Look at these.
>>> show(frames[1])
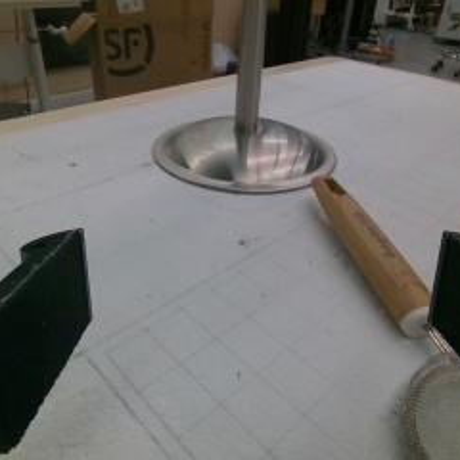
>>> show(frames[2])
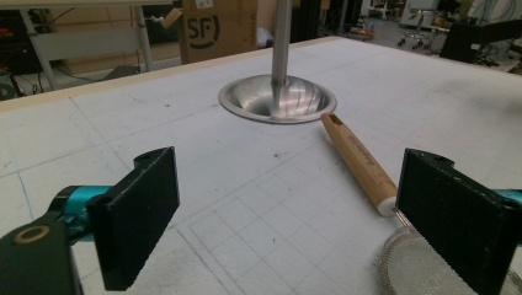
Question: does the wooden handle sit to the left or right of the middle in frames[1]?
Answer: right

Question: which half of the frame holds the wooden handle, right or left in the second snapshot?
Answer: right

